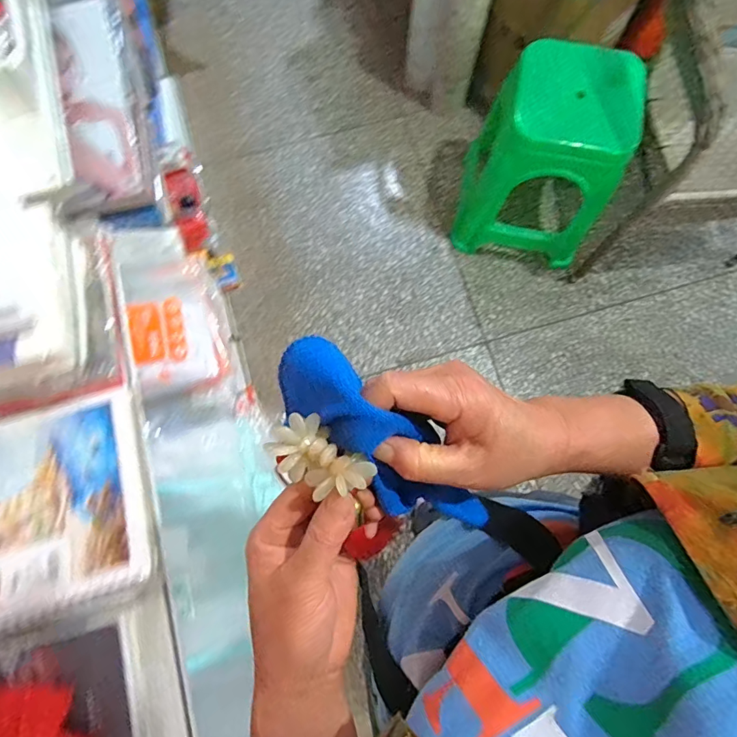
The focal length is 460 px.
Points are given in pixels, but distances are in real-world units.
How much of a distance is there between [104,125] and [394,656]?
0.932 meters

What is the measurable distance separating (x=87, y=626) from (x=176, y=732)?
6.06 inches

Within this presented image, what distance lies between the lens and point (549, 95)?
1.032 meters

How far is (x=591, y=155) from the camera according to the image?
104.0 centimetres

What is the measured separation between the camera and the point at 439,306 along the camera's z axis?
4.531 feet

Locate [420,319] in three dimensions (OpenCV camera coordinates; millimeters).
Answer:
(156, -149, 1375)

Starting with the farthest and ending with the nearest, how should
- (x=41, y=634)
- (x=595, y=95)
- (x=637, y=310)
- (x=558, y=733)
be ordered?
(x=637, y=310) → (x=595, y=95) → (x=41, y=634) → (x=558, y=733)

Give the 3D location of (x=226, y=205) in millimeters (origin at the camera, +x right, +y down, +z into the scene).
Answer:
(-443, -512, 1427)

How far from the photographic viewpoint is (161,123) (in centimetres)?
126.0

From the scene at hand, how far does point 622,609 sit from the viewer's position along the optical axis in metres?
0.230

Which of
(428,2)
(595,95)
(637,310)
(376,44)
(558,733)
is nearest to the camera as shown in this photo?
(558,733)

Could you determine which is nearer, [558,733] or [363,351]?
[558,733]

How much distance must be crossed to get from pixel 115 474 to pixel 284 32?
5.477 ft

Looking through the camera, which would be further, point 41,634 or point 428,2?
point 428,2

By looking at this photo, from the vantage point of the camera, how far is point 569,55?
3.420 feet

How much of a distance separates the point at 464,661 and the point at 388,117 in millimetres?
1600

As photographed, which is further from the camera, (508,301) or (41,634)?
(508,301)

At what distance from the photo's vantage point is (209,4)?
5.204 feet

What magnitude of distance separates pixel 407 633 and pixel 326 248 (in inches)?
48.15

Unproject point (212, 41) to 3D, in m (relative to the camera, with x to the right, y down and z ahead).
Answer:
(-0.527, -1.104, 1.540)

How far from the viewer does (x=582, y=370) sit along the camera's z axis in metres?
1.347

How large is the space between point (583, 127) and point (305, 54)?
103.2cm

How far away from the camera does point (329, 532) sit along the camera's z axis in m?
0.252
